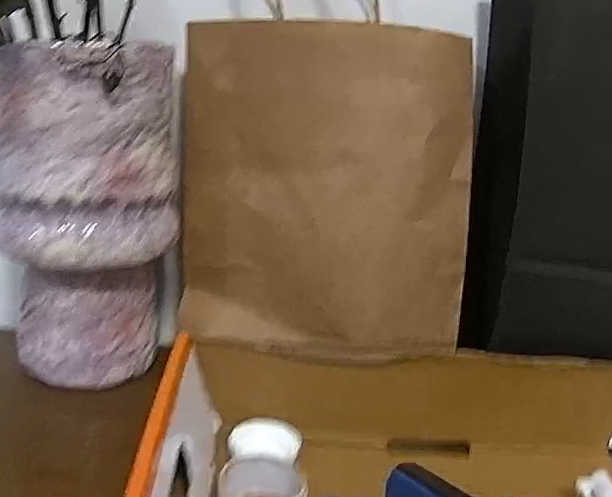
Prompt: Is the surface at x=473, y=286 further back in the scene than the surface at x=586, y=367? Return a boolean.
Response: true

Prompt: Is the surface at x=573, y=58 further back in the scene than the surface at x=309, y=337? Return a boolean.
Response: false

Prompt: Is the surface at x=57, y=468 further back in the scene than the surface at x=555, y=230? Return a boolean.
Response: false

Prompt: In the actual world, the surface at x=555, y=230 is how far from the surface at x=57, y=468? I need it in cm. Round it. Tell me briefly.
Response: Measured point to point, the surface at x=555, y=230 and the surface at x=57, y=468 are 35 cm apart.

